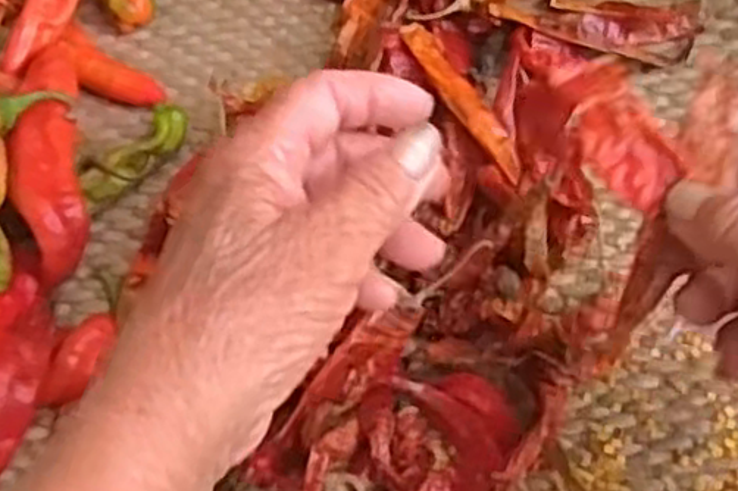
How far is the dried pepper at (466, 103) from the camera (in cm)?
45.5
